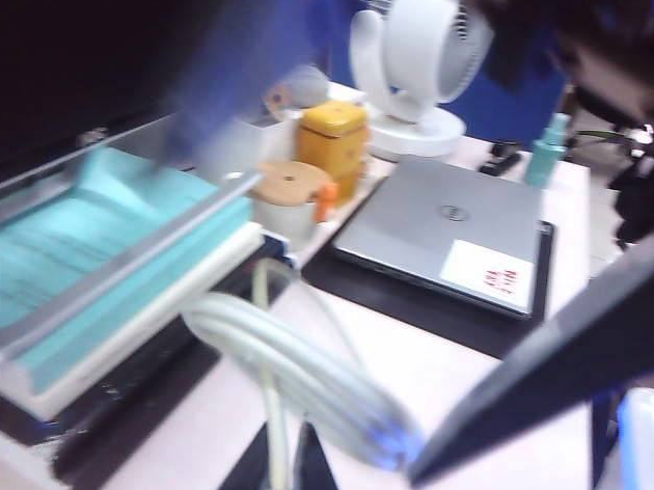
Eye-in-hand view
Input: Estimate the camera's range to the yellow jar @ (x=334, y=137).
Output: 58.8 centimeters.
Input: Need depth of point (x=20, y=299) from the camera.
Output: 32.8 centimeters.
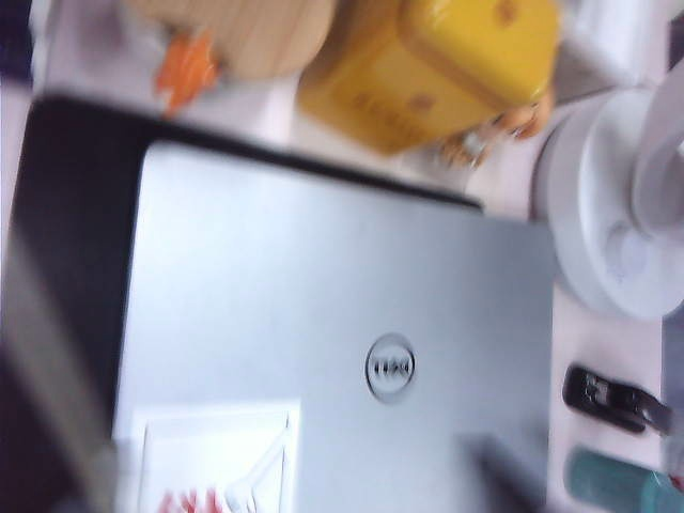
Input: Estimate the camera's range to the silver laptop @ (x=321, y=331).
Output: 29.9 centimeters.
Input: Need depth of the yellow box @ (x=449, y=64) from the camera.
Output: 22.5 centimeters.
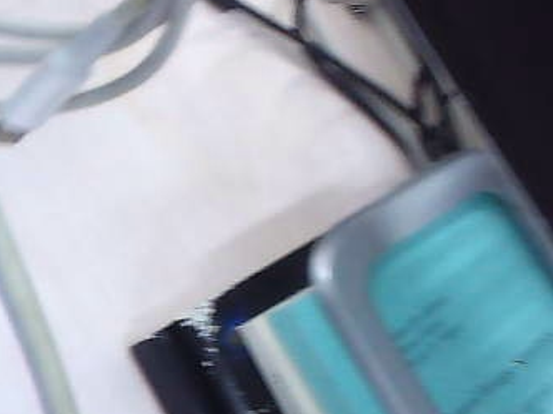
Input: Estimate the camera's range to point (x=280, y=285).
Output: 38.5 centimeters.
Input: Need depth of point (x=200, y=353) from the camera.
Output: 36.0 centimeters.
